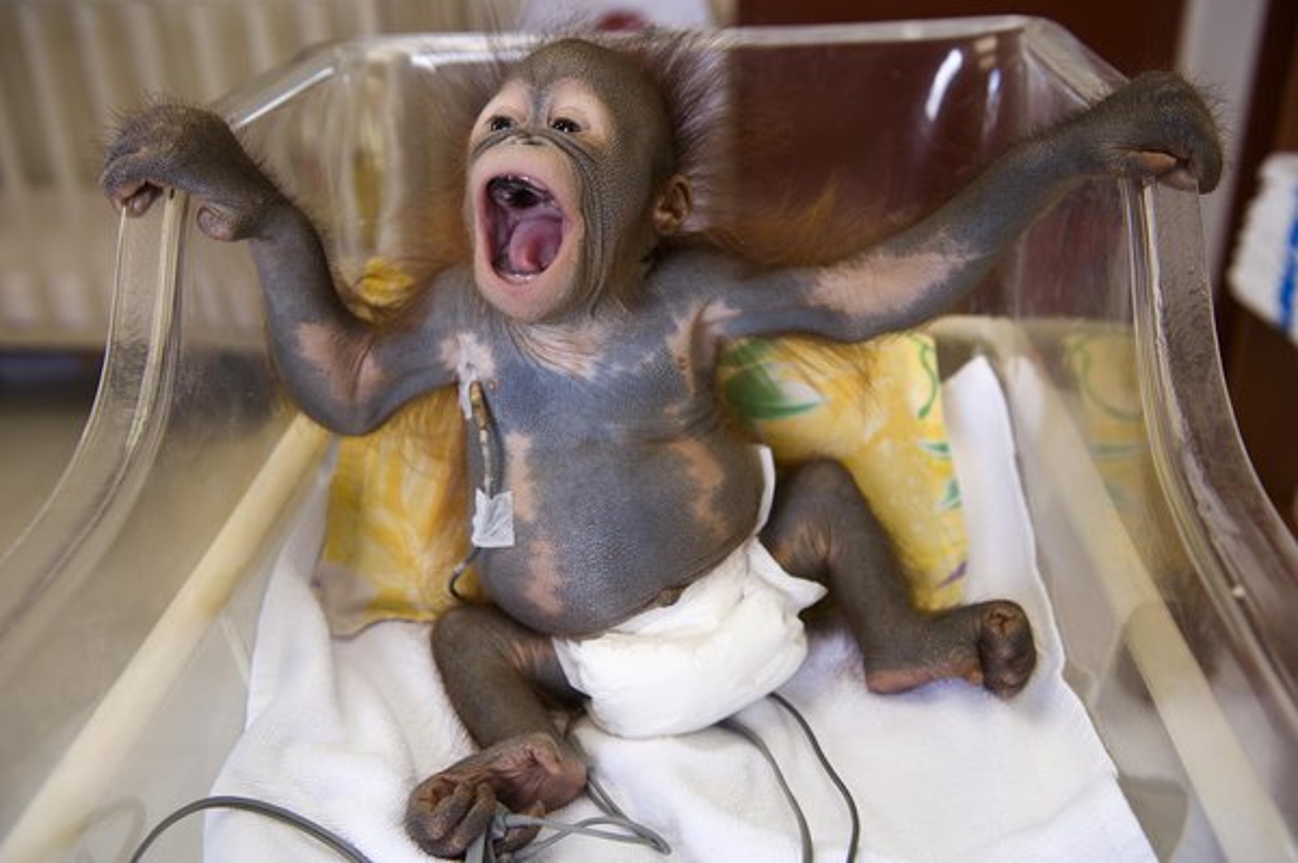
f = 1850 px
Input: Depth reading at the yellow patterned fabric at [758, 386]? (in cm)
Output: approx. 85.4 centimetres
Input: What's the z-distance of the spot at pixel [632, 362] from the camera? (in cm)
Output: approx. 71.7 centimetres
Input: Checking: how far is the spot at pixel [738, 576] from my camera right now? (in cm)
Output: approx. 75.9 centimetres
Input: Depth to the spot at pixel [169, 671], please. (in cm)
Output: approx. 70.9 centimetres
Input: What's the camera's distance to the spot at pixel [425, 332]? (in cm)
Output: approx. 73.0 centimetres
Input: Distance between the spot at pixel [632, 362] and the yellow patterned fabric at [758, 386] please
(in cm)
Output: approx. 14.8 centimetres
